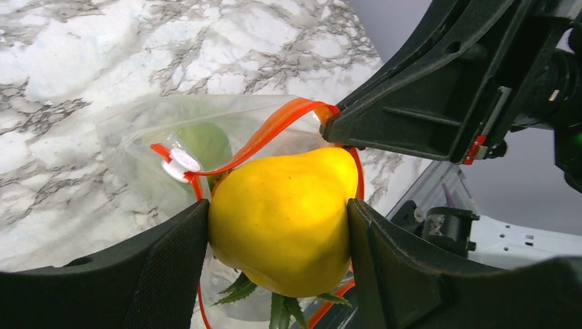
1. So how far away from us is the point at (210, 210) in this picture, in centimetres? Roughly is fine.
13 centimetres
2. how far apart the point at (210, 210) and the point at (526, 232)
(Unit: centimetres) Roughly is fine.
44 centimetres
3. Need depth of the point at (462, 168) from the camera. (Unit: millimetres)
729 millimetres
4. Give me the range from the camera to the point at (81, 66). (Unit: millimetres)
340 millimetres
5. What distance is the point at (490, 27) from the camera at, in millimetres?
150 millimetres
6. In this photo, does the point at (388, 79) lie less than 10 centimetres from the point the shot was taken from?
no
